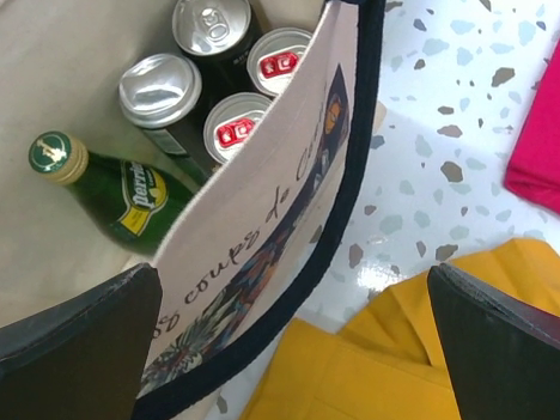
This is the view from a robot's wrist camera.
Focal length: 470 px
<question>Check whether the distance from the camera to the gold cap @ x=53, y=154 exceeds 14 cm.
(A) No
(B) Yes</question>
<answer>B</answer>
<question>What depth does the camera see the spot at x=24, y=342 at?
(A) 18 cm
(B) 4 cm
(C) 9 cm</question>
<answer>C</answer>
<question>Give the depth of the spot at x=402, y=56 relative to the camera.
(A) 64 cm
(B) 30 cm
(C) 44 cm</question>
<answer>C</answer>
